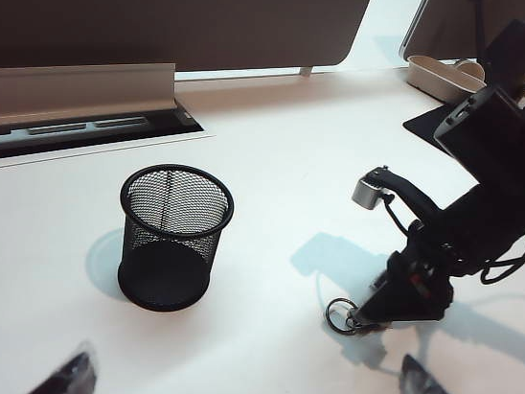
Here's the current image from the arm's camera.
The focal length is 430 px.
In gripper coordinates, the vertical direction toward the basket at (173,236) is down.
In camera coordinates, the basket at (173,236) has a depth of 32.6 cm.
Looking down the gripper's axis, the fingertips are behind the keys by 25.8 cm.
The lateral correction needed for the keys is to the right.
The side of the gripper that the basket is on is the left.
